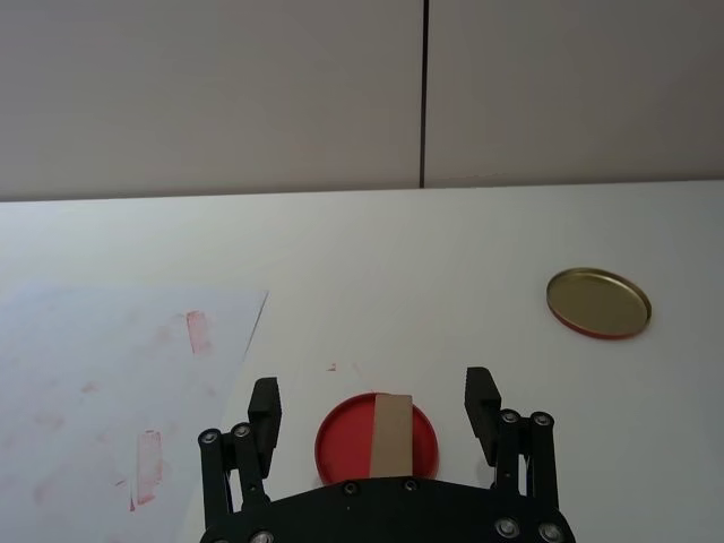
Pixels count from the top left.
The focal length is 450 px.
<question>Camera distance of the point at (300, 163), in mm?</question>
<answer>Around 443mm.</answer>
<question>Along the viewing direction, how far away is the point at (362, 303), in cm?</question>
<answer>Its depth is about 33.1cm.</answer>
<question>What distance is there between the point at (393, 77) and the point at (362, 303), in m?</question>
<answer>roughly 0.201m</answer>
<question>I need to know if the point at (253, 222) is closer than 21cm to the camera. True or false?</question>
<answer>false</answer>
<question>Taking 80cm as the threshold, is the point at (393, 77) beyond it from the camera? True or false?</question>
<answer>false</answer>
